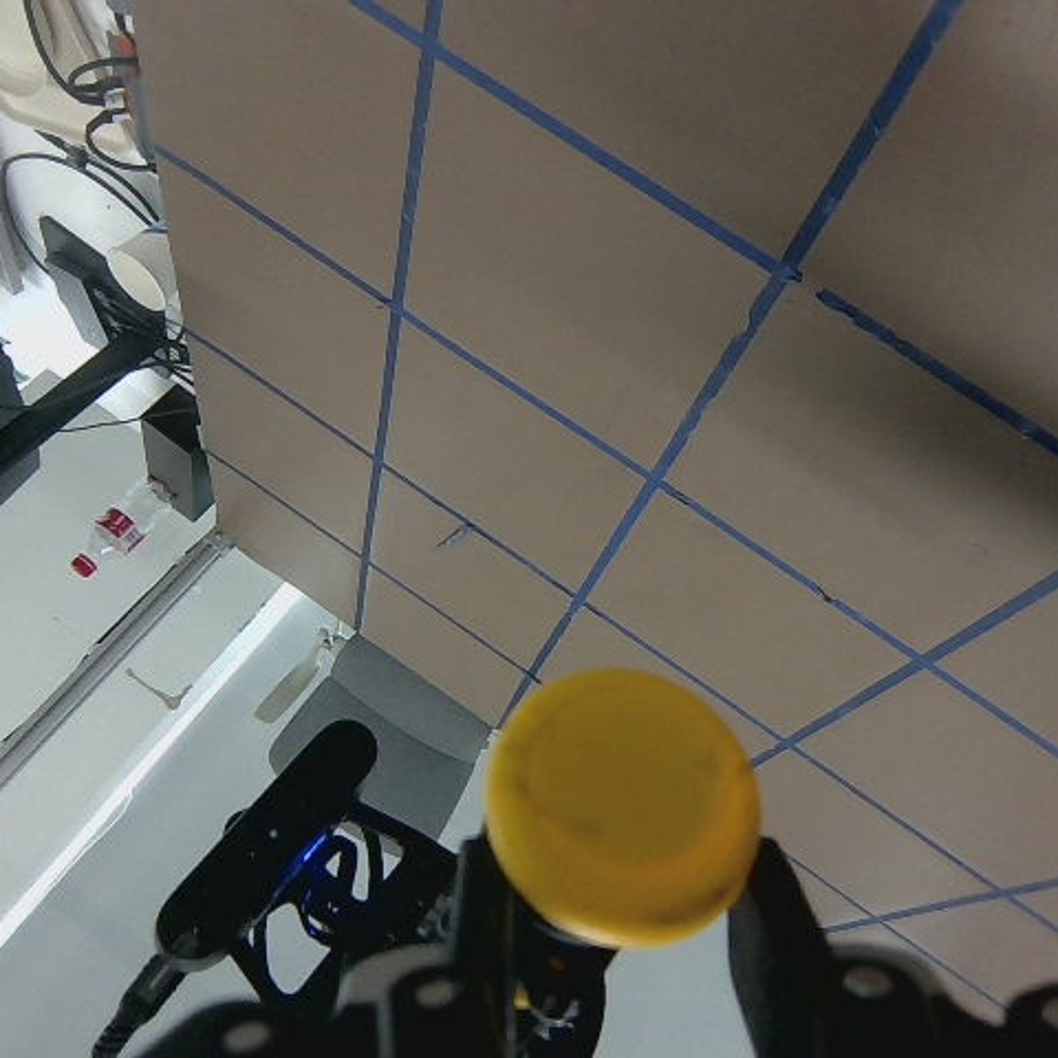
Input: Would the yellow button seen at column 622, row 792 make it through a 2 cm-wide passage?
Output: No.
